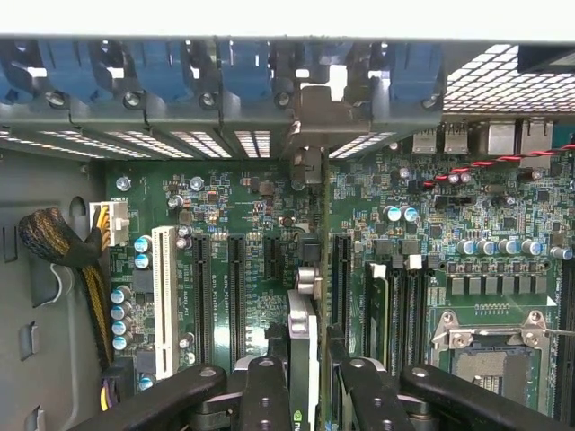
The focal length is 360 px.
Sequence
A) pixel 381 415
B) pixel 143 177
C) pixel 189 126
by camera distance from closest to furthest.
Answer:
pixel 381 415 < pixel 189 126 < pixel 143 177

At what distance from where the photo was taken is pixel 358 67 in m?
0.094

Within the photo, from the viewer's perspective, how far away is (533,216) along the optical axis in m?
0.215

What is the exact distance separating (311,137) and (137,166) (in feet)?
0.428

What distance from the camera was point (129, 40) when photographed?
5.7 centimetres

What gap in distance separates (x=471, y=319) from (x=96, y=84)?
229 millimetres

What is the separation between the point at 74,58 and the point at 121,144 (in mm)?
59

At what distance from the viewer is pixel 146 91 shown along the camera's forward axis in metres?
0.094

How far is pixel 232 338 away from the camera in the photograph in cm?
21.1

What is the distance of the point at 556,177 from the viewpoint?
8.44 inches

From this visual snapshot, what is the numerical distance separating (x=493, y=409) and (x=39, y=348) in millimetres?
176

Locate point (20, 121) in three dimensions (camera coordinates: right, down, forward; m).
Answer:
(-0.073, -0.027, 0.096)

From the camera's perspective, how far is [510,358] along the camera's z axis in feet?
0.719

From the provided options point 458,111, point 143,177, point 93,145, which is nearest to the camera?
point 93,145

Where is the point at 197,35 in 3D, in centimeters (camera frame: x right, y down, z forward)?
(-1.4, -2.9, 5.5)

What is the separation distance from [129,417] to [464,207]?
0.203 meters

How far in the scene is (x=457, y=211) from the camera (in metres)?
0.213

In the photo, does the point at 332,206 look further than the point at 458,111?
Yes

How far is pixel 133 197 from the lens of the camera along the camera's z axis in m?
0.204

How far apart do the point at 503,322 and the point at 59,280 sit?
0.248 metres

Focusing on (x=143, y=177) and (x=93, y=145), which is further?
(x=143, y=177)

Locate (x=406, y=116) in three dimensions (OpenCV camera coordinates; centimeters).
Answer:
(3.4, -2.9, 10.0)
